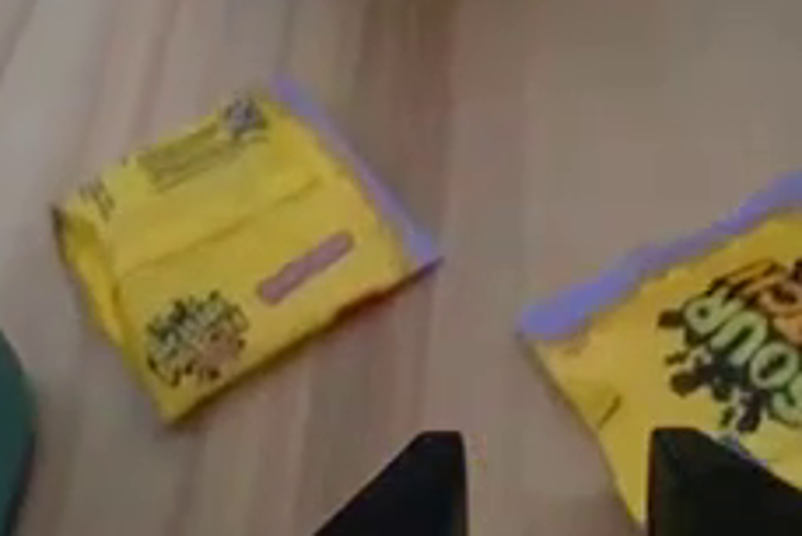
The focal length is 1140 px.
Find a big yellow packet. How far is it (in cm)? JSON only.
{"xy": [232, 236], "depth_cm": 26.5}
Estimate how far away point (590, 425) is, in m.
0.215
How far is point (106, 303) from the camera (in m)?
0.260
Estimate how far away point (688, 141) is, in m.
0.257
